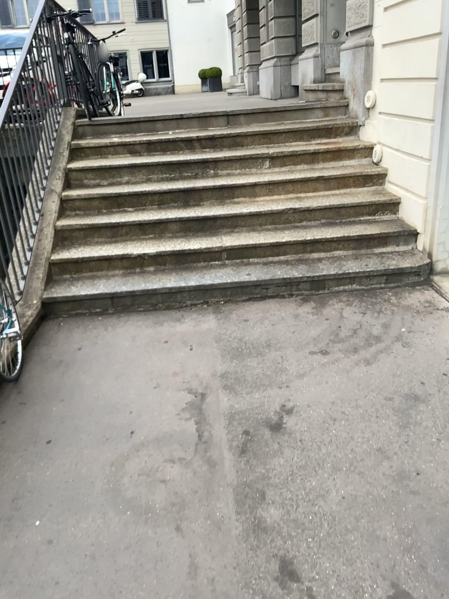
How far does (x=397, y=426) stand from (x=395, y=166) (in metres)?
2.56

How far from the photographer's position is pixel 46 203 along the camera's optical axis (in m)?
4.15

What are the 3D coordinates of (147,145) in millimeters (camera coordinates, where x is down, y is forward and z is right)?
(-1442, 4883, -743)

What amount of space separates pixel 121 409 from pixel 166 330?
88 cm

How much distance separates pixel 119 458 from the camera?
7.13 feet

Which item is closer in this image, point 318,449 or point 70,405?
point 318,449

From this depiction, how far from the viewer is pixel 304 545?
5.63 feet

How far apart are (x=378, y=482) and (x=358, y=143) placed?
3.48 metres

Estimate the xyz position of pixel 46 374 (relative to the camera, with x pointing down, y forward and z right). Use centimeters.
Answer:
(47, 287, -101)

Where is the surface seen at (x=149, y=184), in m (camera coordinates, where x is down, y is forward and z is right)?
(-0.96, 4.47, -0.66)

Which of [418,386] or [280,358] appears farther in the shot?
[280,358]

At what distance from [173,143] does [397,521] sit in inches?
157

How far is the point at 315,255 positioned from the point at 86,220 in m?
1.87

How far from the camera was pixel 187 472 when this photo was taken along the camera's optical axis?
2.07m

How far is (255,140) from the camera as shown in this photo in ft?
15.8

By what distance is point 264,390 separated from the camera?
2.59m

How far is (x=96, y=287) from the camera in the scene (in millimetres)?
3729

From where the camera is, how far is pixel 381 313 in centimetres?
328

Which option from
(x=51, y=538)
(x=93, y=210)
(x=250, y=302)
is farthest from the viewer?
(x=93, y=210)

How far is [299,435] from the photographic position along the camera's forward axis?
7.35 ft

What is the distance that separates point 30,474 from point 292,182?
3.20 meters

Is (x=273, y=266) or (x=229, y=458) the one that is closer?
(x=229, y=458)

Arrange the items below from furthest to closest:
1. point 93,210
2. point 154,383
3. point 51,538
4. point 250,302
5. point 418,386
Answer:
point 93,210, point 250,302, point 154,383, point 418,386, point 51,538
